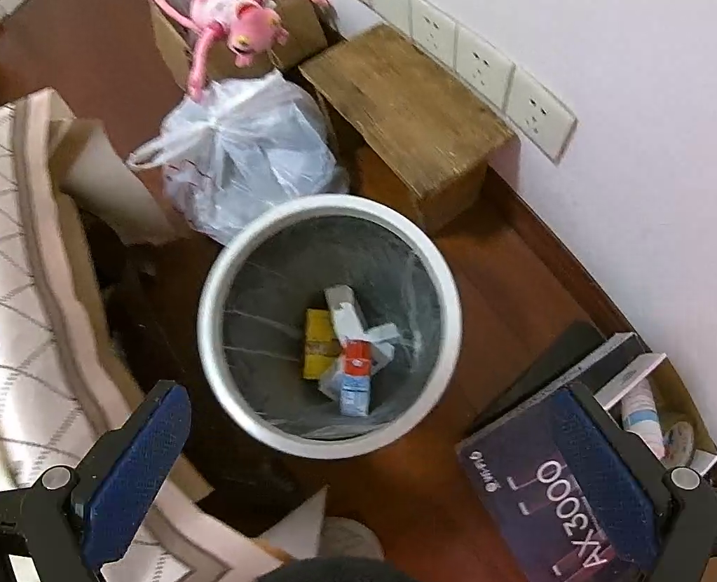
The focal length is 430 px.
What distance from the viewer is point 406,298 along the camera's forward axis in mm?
537

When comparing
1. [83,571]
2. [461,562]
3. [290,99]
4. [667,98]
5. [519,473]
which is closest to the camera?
[83,571]

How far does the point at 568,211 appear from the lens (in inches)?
20.09

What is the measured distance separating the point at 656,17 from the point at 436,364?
0.356 meters

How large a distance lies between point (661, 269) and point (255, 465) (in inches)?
24.23

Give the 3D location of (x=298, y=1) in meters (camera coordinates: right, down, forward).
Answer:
(-0.109, -0.503, 0.627)

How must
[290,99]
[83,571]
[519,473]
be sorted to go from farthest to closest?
[290,99] > [519,473] > [83,571]

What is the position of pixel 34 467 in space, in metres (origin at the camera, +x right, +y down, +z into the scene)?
(-0.230, 0.130, 0.225)

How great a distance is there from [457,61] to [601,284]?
36.4cm

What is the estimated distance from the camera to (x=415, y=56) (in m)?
0.535

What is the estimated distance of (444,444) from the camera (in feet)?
1.973

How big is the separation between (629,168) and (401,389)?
1.271 ft

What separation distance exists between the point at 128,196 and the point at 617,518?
74.0 centimetres

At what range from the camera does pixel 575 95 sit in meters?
0.358

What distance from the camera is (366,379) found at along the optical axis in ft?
1.710

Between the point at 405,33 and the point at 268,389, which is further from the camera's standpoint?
the point at 405,33

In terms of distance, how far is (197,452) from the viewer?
0.618 m

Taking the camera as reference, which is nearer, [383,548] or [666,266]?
[666,266]

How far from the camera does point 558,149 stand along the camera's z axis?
1.428ft

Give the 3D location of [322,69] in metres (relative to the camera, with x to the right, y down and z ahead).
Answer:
(-0.052, -0.311, 0.552)

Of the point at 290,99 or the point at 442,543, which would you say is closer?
the point at 442,543

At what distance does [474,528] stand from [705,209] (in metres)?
0.524

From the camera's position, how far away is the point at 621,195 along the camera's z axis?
0.395m
